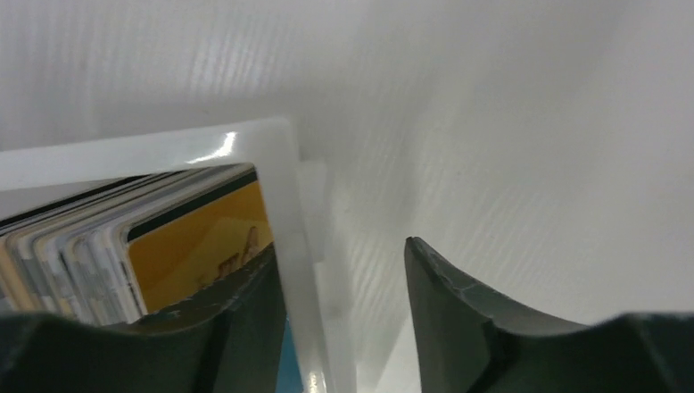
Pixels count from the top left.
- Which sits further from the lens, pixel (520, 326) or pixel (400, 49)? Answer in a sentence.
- Between pixel (400, 49) and pixel (520, 326), the more distant from the lens is pixel (400, 49).
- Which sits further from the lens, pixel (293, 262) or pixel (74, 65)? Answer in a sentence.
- Between pixel (74, 65) and pixel (293, 262), the more distant from the lens is pixel (74, 65).
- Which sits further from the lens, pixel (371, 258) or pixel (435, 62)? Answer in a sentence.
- Between pixel (435, 62) and pixel (371, 258), the more distant from the lens is pixel (371, 258).
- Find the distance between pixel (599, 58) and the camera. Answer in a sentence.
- The camera depth at pixel (599, 58) is 16.4 centimeters.
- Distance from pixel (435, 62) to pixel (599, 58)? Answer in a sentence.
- Going straight from pixel (599, 58) to pixel (435, 62) covers 7.1 centimeters.
